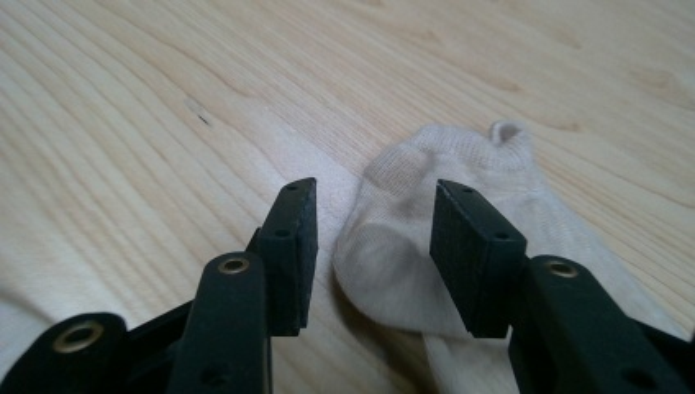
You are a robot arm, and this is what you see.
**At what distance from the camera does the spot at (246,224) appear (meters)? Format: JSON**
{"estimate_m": 0.125}

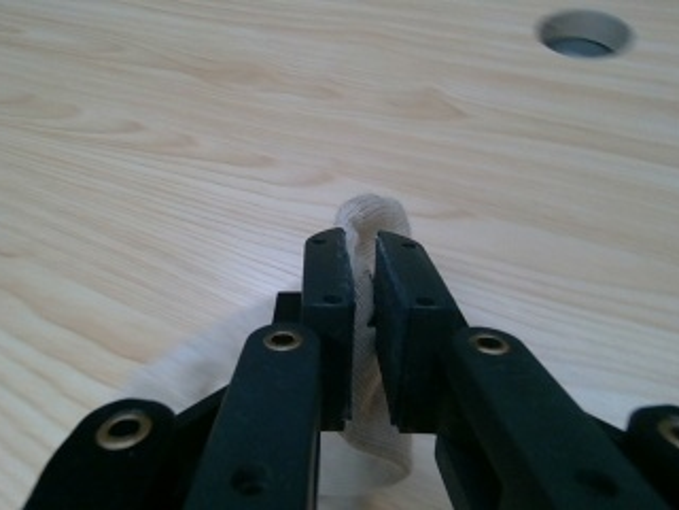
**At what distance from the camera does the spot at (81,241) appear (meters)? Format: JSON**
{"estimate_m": 0.210}

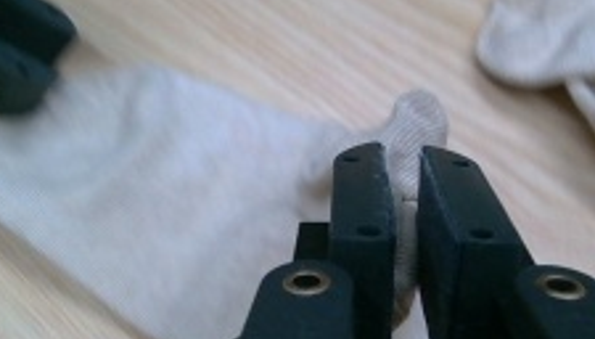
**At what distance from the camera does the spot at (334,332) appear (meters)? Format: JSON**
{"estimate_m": 0.062}

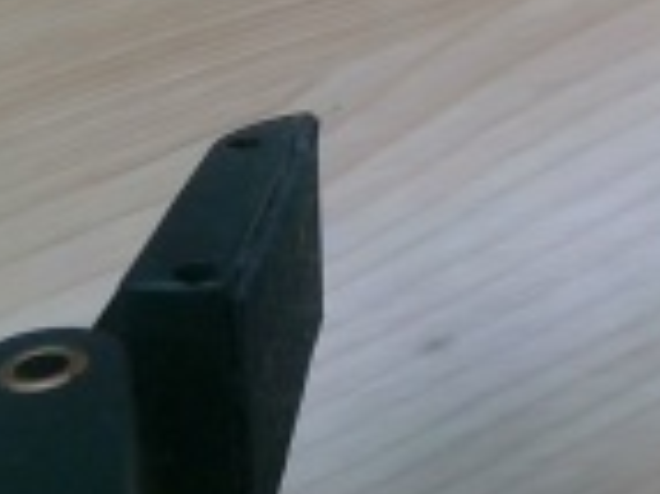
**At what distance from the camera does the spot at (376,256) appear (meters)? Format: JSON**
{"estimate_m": 0.164}

